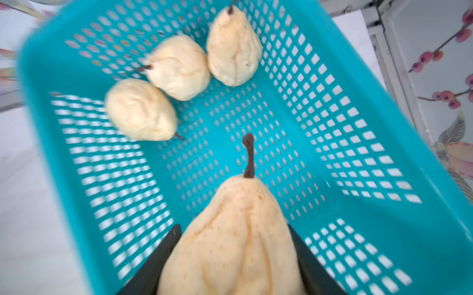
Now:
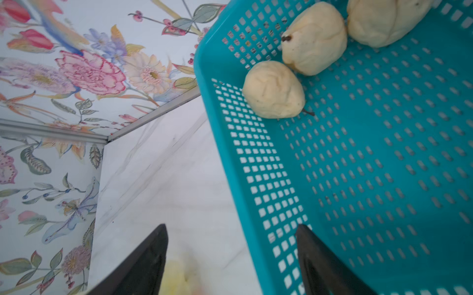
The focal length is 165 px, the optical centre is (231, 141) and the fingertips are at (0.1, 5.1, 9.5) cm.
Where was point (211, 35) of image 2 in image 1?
[44, 35]
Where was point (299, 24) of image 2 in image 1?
[161, 54]
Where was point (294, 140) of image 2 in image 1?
[171, 161]
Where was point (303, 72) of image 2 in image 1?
[174, 97]
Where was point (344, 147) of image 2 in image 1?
[211, 167]
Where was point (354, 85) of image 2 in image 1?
[218, 113]
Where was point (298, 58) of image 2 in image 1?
[163, 87]
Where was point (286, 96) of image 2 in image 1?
[155, 122]
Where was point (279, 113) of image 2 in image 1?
[150, 137]
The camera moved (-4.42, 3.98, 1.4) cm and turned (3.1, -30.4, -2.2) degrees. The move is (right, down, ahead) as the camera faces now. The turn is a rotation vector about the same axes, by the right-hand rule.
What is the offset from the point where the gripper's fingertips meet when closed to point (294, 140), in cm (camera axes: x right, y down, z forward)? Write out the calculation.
Same point in image 1: (171, 161)
Lens distortion: small
Without the rotation = (171, 161) rotated by (-3.1, 30.4, 2.2) degrees = (260, 169)
Disparity in x = 260 - 294 = -34 px
Pixels from centre = 260 - 231 = 29 px
Depth = (focal length * move right - pixels from centre * move ahead) / disparity = (165 * (-4.42) - 29 * 1.4) / (-34) = (-729.3 - 40.6) / (-34) = -769.9 / (-34) = 22.6 cm
Right of the camera = (x - centre x) * depth / focal length = (294 - 231) * 22.6 / 165 = 8.6 cm
Down from the camera = (y - centre y) * depth / focal length = (140 - 141) * 22.6 / 165 = -0.1 cm
From the fingertips = (right, down, depth) - fingertips = (8.6, -0.1, 22.6) - (0.1, 5.1, 9.5) = (8.5, -5.2, 13.1) cm
Between the fingers? no
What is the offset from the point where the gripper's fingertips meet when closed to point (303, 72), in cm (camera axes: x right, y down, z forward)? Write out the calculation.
Same point in image 1: (174, 97)
Lens distortion: small
Without the rotation = (174, 97) rotated by (-3.1, 30.4, 2.2) degrees = (266, 108)
Disparity in x = 266 - 303 = -37 px
Pixels from centre = 266 - 231 = 35 px
Depth = (focal length * move right - pixels from centre * move ahead) / disparity = (165 * (-4.42) - 35 * 1.4) / (-37) = (-729.3 - 49) / (-37) = -778.3 / (-37) = 21.0 cm
Right of the camera ≈ 9.2 cm
Down from the camera ≈ -8.2 cm
From the fingertips = (right, down, depth) - fingertips = (9.2, -8.2, 21.0) - (0.1, 5.1, 9.5) = (9.1, -13.3, 11.5) cm
Between the fingers? no
